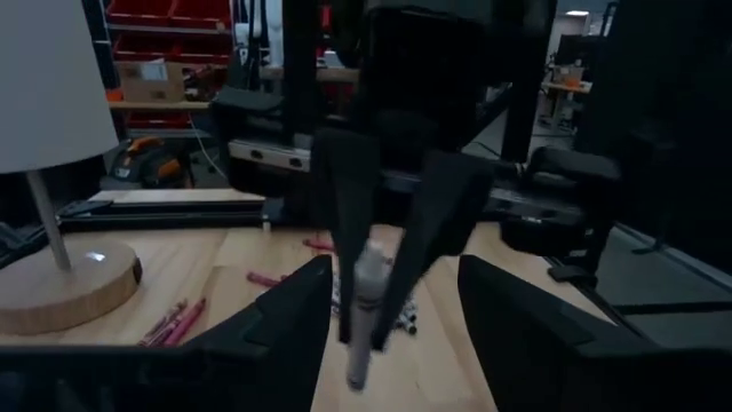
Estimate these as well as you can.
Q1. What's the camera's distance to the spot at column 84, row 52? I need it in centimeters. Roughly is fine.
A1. The camera is 34 cm from the spot at column 84, row 52.

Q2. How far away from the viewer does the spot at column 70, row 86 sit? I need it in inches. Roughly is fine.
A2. I'd say 13 in.

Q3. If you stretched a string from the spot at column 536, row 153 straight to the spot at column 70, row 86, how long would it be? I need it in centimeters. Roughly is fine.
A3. Around 40 cm, point to point.

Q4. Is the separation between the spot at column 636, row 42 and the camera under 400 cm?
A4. yes

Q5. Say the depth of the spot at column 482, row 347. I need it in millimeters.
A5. Its depth is about 93 mm.

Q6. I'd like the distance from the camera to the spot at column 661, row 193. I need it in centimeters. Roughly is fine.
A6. It's about 236 cm away.

